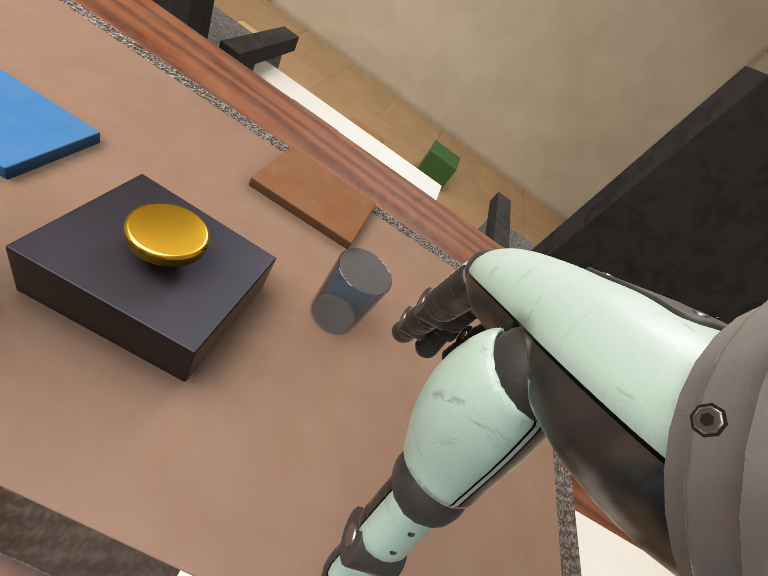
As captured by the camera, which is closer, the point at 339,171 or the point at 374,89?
the point at 339,171

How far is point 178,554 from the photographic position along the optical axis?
11.51 inches

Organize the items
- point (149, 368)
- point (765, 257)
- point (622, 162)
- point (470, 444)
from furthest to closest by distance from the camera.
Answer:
point (622, 162) > point (765, 257) > point (149, 368) > point (470, 444)

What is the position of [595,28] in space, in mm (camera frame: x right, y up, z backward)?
(1545, 1896, -2751)

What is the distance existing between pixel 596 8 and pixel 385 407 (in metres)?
3.432

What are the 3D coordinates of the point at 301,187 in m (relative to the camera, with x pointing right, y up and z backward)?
(-0.134, 0.163, -0.612)

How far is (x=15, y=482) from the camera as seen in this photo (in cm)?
27.2

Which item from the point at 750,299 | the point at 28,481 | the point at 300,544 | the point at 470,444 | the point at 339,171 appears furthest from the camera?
the point at 750,299

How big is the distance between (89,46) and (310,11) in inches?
127.86

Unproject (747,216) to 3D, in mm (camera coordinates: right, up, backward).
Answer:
(743, 146, -770)

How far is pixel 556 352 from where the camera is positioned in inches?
2.84

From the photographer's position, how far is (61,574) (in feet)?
0.846

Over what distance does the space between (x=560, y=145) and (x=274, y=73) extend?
2812 mm

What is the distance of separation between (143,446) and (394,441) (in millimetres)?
254

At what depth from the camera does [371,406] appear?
45.5 cm

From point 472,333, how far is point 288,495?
0.266 m

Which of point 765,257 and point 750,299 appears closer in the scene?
point 765,257

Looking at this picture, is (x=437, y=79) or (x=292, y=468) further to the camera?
(x=437, y=79)

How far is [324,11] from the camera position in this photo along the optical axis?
3.143m

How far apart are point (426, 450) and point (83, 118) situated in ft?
2.058

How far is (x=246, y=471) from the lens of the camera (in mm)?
349

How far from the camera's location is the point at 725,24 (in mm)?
2559

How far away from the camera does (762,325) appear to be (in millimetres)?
46
